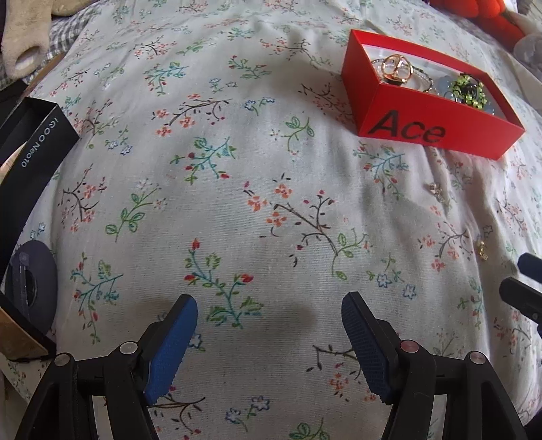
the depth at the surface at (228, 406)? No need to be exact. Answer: The surface at (228, 406) appears at a camera distance of 10 centimetres.
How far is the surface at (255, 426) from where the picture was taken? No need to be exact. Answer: The distance between the lens and the surface at (255, 426) is 10 centimetres.
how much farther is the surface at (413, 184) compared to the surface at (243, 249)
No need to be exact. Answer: Behind the surface at (243, 249), at a greater camera distance, sits the surface at (413, 184), by 3 centimetres.
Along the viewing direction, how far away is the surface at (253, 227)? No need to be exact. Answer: The surface at (253, 227) is at a depth of 14 centimetres.
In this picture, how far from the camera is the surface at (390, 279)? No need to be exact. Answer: From the viewpoint of this photo, the surface at (390, 279) is 14 centimetres away.
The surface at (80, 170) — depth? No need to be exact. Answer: Relative to the camera, the surface at (80, 170) sits at a depth of 15 centimetres.
